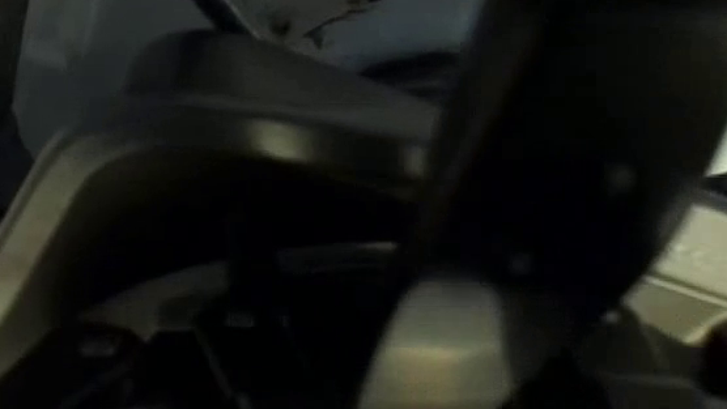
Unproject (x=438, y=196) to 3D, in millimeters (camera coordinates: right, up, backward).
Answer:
(7, 1, -102)

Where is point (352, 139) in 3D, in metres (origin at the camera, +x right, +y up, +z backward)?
(-0.002, 0.009, -0.136)

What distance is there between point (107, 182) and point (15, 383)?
3.3 cm

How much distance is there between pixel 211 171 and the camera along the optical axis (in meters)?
0.13

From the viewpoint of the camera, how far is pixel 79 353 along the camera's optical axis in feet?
0.37

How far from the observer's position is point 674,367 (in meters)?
0.12

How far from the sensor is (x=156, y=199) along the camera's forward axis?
0.432 ft

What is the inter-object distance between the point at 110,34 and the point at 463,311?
5.26 inches

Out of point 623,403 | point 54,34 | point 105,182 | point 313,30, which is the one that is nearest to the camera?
point 623,403

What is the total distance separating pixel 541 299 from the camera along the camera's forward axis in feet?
0.37

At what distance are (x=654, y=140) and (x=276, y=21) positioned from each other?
164mm

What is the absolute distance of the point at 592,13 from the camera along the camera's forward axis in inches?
3.39

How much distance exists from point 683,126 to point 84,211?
0.252 feet

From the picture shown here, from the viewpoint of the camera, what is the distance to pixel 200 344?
124mm

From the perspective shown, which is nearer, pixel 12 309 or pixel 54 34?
pixel 12 309

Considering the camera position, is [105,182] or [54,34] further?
[54,34]

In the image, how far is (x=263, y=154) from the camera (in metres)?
0.13
